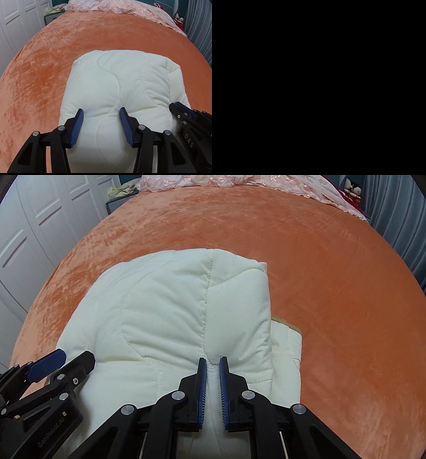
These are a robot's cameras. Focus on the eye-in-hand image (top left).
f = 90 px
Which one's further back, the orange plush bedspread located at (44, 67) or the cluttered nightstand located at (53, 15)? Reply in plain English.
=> The more distant is the cluttered nightstand.
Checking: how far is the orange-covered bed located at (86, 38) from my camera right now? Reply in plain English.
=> Depth: 0.378 m.
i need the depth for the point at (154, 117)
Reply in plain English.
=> Looks like 0.109 m.
